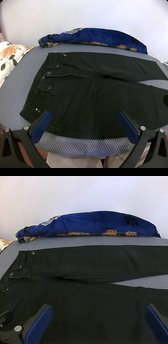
Question: So how far away from us is the pants seen at (99, 294) in this picture? Reply in plain English.
Answer: Looking through the camera, the pants seen at (99, 294) is about 264 mm away.

Question: Distance from camera to the point at (54, 186): does it exceed 260 mm? Yes or no?
Answer: Yes.

Question: In this picture, how far from the camera is the point at (113, 236)? Reply in plain English.
Answer: The estimated depth of the point at (113, 236) from the camera is 522 mm.

Question: distance from camera to the point at (76, 185)? Reply in plain English.
Answer: The point at (76, 185) sits 488 mm from the camera.

Question: What's the camera's distance to the point at (21, 220)? Reply in plain English.
Answer: The z-distance from the camera to the point at (21, 220) is 649 mm.

Question: Depth to the point at (162, 343), please. Reply in plain English.
Answer: The point at (162, 343) sits 49 mm from the camera.

Question: Which has the larger distance to the camera, the point at (70, 301) or the point at (35, 324)? Reply in plain English.
Answer: Comparing the point at (35, 324) and the point at (70, 301), the more distant object is the point at (70, 301).

Question: For the log: distance between the pants seen at (99, 294) and the point at (70, 301)? Reply in plain English.
Answer: The distance of the pants seen at (99, 294) from the point at (70, 301) is about 75 mm.

